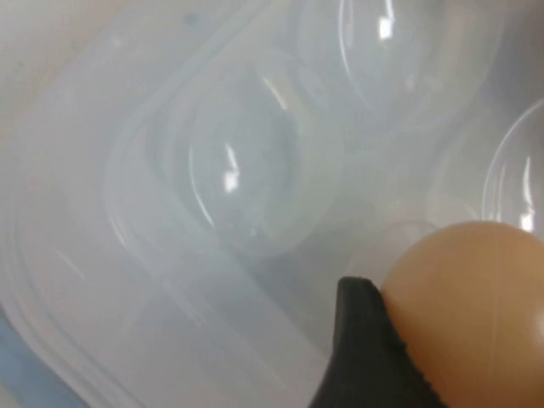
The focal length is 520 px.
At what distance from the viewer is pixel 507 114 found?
0.498ft

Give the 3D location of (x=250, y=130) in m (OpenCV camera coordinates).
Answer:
(-0.007, -0.023, 0.154)

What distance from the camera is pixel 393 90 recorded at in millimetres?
152

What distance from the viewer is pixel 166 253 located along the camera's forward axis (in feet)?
0.539

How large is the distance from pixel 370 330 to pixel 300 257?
72 millimetres

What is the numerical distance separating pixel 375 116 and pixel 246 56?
0.137ft

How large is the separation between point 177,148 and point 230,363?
0.070 meters

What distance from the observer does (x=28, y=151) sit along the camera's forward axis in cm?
15.8

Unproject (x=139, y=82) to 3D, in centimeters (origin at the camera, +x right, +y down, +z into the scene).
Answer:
(-4.0, -3.8, 15.4)

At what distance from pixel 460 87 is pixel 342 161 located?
40mm

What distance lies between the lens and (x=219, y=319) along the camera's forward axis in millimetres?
165

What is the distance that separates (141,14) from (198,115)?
3.2 cm

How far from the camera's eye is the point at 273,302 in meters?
0.162

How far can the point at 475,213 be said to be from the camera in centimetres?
15.9

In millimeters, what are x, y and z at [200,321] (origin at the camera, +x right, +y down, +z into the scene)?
(-24, 36, 165)

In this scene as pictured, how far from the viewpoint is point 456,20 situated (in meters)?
0.148

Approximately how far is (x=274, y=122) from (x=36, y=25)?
0.246 ft

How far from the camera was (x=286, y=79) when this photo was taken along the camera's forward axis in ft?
0.494
